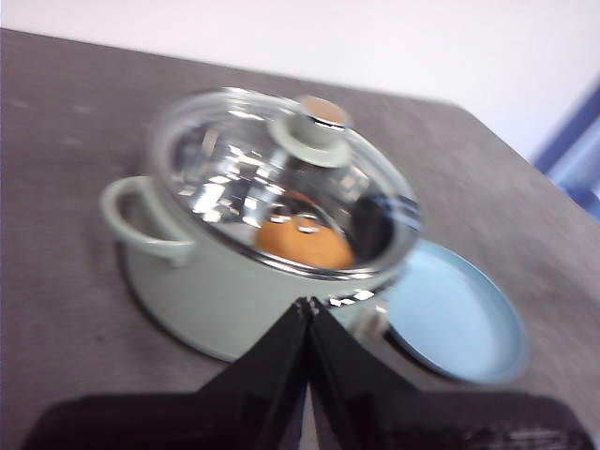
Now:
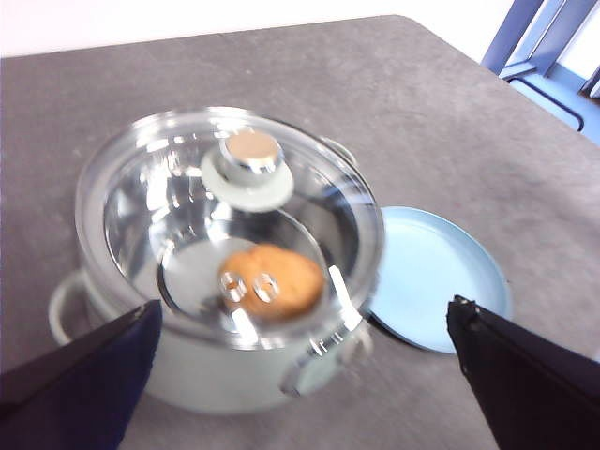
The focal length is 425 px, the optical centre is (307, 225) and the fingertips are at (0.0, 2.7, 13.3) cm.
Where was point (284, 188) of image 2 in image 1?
[340, 156]
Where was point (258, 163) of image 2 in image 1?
[325, 121]
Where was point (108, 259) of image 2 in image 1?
[170, 177]
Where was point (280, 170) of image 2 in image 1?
[340, 142]
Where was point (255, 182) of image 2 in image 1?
[317, 141]
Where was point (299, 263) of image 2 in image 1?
[333, 237]
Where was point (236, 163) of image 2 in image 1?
[307, 116]
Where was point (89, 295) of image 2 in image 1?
[144, 198]
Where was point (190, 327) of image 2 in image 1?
[232, 235]
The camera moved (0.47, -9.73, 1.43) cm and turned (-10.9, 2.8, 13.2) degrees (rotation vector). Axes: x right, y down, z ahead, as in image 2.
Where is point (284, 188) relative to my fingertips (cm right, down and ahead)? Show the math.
In image 1: (340, 156)
Lens distortion: small
Corrected for the turn = (340, 156) rotated by (10.9, -2.8, -13.2) degrees = (293, 66)
Disparity in y = 66 - 188 = -122 px
Pixels from centre = 66 - 225 = -159 px
Depth = (focal length · move down - pixels from centre · move ahead) / disparity = (425 · (-9.73) - (-159) · 1.43) / (-122) = (-4135.25 - (-227.37)) / (-122) = -3907.88 / (-122) = 32.0 cm
Right of the camera = (x - centre x) · depth / focal length = (284 - 307) · 32.0 / 425 = -1.7 cm
Down from the camera = (y - centre y) · depth / focal length = (188 - 225) · 32.0 / 425 = -2.8 cm
From the fingertips = (right, down, depth) - fingertips = (-1.7, -2.8, 32.0) - (0.0, 2.7, 13.3) = (-1.7, -5.5, 18.7) cm
Between the fingers? no
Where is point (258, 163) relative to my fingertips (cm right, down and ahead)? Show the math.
In image 1: (325, 121)
Lens distortion: small
Corrected for the turn = (325, 121) rotated by (10.9, -2.8, -13.2) degrees = (269, 32)
Disparity in y = 32 - 163 = -131 px
Pixels from centre = 32 - 225 = -193 px
Depth = (focal length · move down - pixels from centre · move ahead) / disparity = (425 · (-9.73) - (-193) · 1.43) / (-131) = (-4135.25 - (-275.99)) / (-131) = -3859.26 / (-131) = 29.5 cm
Right of the camera = (x - centre x) · depth / focal length = (258 - 307) · 29.5 / 425 = -3.4 cm
Down from the camera = (y - centre y) · depth / focal length = (163 - 225) · 29.5 / 425 = -4.3 cm
From the fingertips = (right, down, depth) - fingertips = (-3.4, -4.3, 29.5) - (0.0, 2.7, 13.3) = (-3.4, -7.0, 16.2) cm
Between the fingers? no
